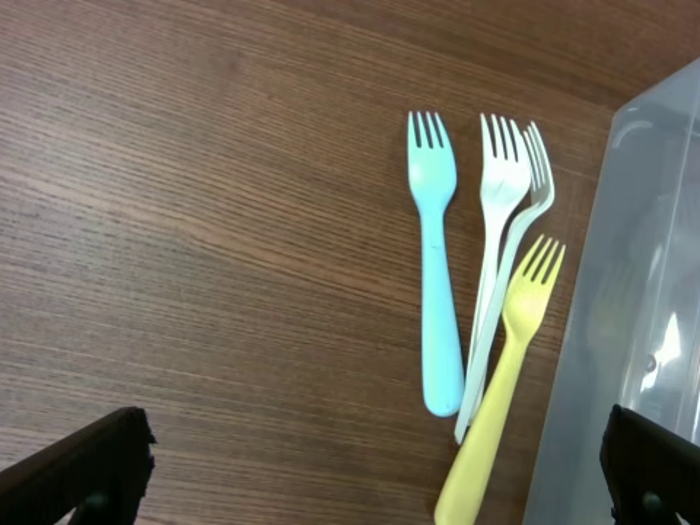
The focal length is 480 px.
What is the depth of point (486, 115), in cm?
26.4
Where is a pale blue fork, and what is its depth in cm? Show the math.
Location: (430, 159)
Endpoints: (430, 115), (441, 416)
Size in pixels = √((441 − 430)² + (416 − 115)²) = 301 px
True size ≈ 15.7 cm
Distance = focal length × true size ÷ size in pixels = 480 × 15.7 ÷ 301 = 25.0 cm
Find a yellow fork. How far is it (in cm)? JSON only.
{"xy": [534, 274], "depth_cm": 25.7}
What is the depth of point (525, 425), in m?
0.25
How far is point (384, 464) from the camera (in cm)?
23.6
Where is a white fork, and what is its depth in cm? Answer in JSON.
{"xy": [541, 172], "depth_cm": 25.1}
